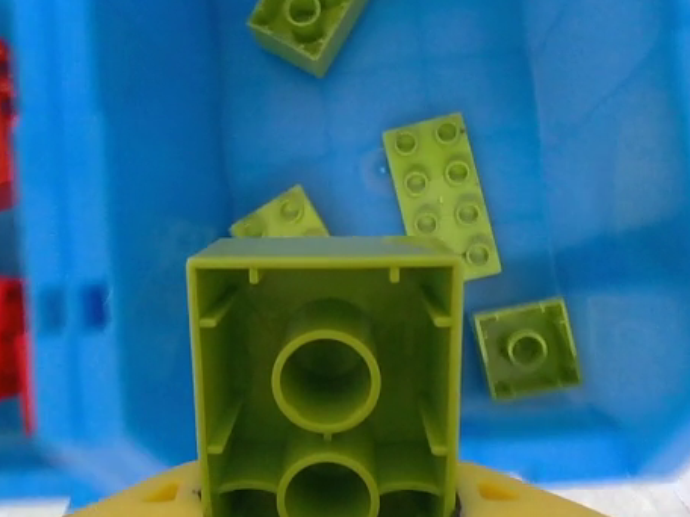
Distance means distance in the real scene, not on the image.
the spot at pixel (489, 5) ↔ the spot at pixel (115, 455) distance = 21.3cm.
the spot at pixel (309, 53) depth from viewpoint = 23.1cm.
distance the spot at pixel (359, 176) to the spot at pixel (616, 291) = 11.0cm.
further back: the spot at pixel (616, 291) or the spot at pixel (484, 151) = The spot at pixel (484, 151).
the spot at pixel (115, 455) z distance from camera = 14.2cm.
nearer to lens (the spot at pixel (359, 176) / the spot at pixel (74, 324)) = The spot at pixel (74, 324).
the spot at pixel (309, 53)–the spot at pixel (74, 324) distance = 14.3cm.
depth at the spot at pixel (489, 5) = 24.2cm.
